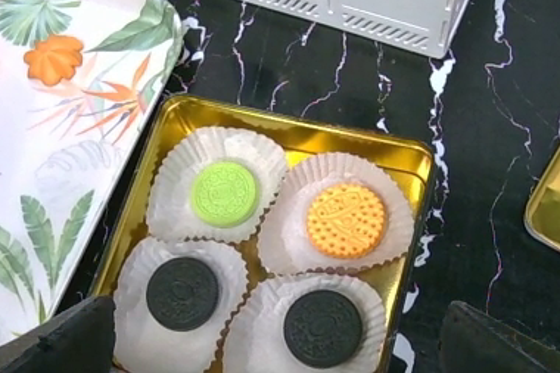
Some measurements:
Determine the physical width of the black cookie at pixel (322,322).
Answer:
4.6 centimetres
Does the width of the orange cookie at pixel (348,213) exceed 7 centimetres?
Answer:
Nope
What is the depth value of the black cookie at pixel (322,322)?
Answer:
33.5 centimetres
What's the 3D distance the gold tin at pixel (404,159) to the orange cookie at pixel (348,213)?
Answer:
4.6 centimetres
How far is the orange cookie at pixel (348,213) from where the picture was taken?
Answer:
35.4 centimetres
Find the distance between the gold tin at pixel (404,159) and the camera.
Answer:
34.1 centimetres
